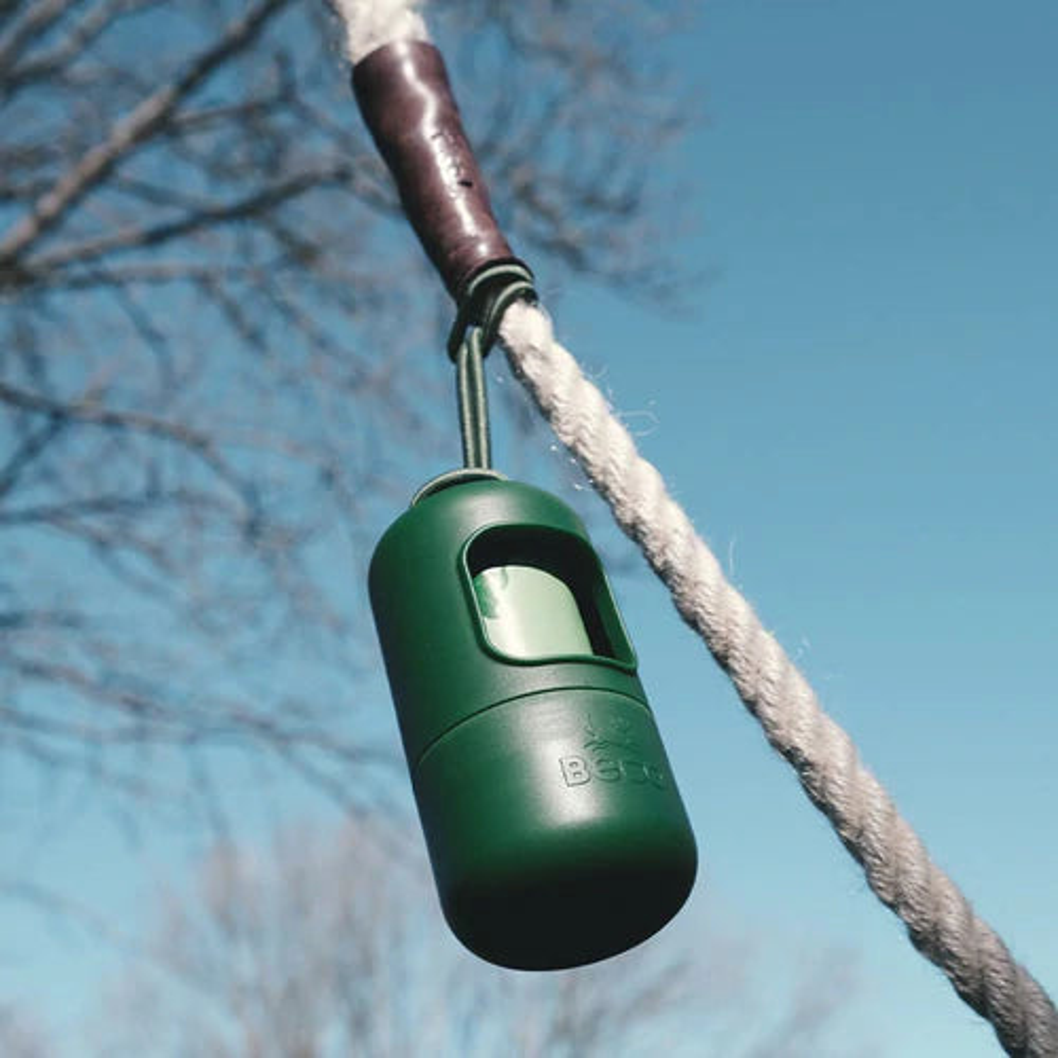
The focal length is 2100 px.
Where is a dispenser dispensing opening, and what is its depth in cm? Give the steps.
Location: (544, 597)
Endpoints: (468, 544), (633, 661)
Apparent size = √((633 - 468)² + (661 - 544)²) = 202 px
Actual size ≈ 3.3 cm
Distance = focal length · actual size / apparent size = 2100 · 3.3 / 202 = 34.3 cm
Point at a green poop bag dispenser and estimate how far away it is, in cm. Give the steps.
Location: (527, 728)
Endpoints: (451, 475), (591, 961)
Apparent size = √((591 - 451)² + (961 - 475)²) = 506 px
Actual size ≈ 7.8 cm
Distance = focal length · actual size / apparent size = 2100 · 7.8 / 506 = 32.4 cm
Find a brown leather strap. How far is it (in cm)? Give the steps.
Location: (430, 159)
Endpoints: (386, 45), (472, 276)
Apparent size = √((472 - 386)² + (276 - 45)²) = 246 px
Actual size ≈ 4.5 cm
Distance = focal length · actual size / apparent size = 2100 · 4.5 / 246 = 38.4 cm
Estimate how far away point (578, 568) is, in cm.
35.5
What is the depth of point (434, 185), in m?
0.379
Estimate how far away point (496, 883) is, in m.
0.309
